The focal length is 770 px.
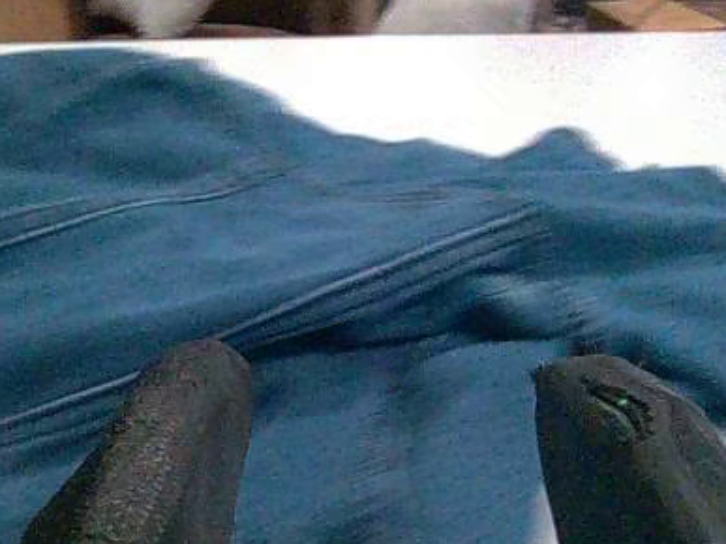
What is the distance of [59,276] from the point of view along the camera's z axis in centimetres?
24.2

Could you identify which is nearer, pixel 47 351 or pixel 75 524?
pixel 75 524

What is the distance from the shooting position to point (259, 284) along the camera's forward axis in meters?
0.224

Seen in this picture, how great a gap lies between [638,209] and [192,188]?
17.0 centimetres

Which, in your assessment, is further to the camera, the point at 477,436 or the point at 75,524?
the point at 477,436

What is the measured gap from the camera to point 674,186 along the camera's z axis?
305mm

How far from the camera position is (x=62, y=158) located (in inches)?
11.61

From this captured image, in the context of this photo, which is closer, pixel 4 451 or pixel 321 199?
pixel 4 451

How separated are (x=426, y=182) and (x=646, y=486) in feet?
0.848

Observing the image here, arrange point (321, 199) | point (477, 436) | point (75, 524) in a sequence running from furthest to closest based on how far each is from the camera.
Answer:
point (321, 199), point (477, 436), point (75, 524)

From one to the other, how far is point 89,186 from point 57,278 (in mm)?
61

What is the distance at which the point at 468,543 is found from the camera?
0.156 meters

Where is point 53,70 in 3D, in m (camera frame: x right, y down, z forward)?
(-0.122, -0.079, 0.301)

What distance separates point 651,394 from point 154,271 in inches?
7.31

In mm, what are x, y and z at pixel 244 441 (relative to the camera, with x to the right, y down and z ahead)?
(-16, 23, 99)

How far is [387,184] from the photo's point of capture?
12.64 inches

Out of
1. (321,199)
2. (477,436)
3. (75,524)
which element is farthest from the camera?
(321,199)

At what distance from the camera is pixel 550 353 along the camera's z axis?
0.222 m

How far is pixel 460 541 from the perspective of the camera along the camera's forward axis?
0.155m

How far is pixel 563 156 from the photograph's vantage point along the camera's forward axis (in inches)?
13.71

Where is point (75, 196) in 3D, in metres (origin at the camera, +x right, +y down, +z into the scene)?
(-0.107, -0.028, 0.280)
